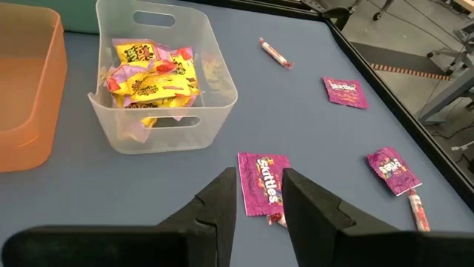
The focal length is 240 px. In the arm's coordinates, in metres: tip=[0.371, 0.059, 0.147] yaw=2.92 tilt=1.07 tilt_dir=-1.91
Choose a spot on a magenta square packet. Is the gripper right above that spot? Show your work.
Magenta square packet: pixel (261, 166)
Going straight down, the gripper lands at: (215, 259)
Gap right in the image ~ 0.051 m
Gap up in the image ~ 0.111 m
Image right, in the arm's axes = (cos(yaw), sin(yaw)) = (cos(2.92), sin(2.92)) = (-0.976, 0.220)
Image up, in the arm's axes = (-sin(yaw), cos(yaw)) = (-0.220, -0.976)
Move = gap right * image right + gap up * image up = 0.051 * (-0.976, 0.220) + 0.111 * (-0.220, -0.976) = (-0.074, -0.097) m
Target = tip + move = (0.371, 0.059) + (-0.074, -0.097) = (0.297, -0.038) m
Distance to move = sqrt((-0.074)**2 + (-0.097)**2) = 0.122 m
Lined up (within 0.02 m)? 0.122 >= 0.02, so no
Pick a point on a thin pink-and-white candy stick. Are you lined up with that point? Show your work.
Thin pink-and-white candy stick: pixel (270, 50)
Going straight down, the gripper lands at: (215, 259)
Gap right in the image ~ 0.085 m
Gap up in the image ~ 0.381 m
Image right, in the arm's axes = (cos(yaw), sin(yaw)) = (cos(2.92), sin(2.92)) = (-0.976, 0.220)
Image up, in the arm's axes = (-sin(yaw), cos(yaw)) = (-0.220, -0.976)
Move = gap right * image right + gap up * image up = 0.085 * (-0.976, 0.220) + 0.381 * (-0.220, -0.976) = (-0.167, -0.353) m
Target = tip + move = (0.371, 0.059) + (-0.167, -0.353) = (0.204, -0.294) m
Distance to move = sqrt((-0.167)**2 + (-0.353)**2) = 0.391 m
Lined up (within 0.02 m)? 0.391 >= 0.02, so no
